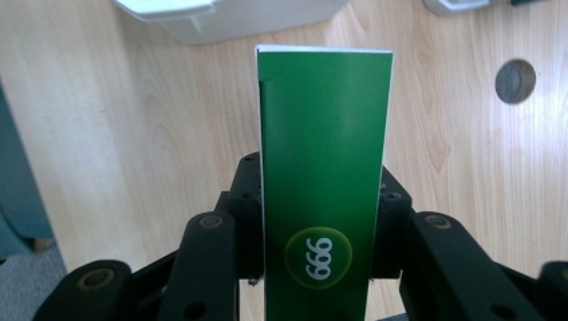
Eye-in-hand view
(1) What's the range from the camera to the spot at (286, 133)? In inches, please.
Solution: That's 2.6 inches.
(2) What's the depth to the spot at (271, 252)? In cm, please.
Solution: Roughly 7.6 centimeters from the viewpoint.
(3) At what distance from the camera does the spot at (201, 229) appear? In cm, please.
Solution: Maybe 7.0 centimeters.
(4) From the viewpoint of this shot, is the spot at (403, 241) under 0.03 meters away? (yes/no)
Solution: no
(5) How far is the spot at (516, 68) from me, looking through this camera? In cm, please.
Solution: About 31.8 centimeters from the camera.
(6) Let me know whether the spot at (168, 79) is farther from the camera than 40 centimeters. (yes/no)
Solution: no
